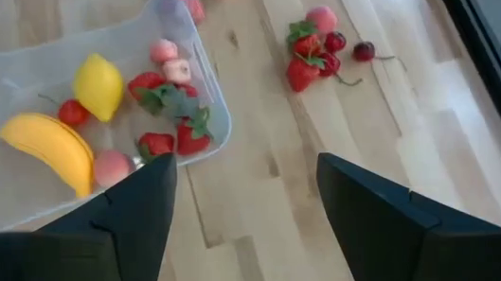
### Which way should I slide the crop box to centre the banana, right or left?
Left.

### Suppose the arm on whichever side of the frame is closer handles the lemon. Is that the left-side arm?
Yes.

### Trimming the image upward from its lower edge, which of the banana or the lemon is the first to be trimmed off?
The banana.

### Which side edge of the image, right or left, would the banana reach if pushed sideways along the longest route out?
Right.

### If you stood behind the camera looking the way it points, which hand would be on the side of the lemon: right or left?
Left.

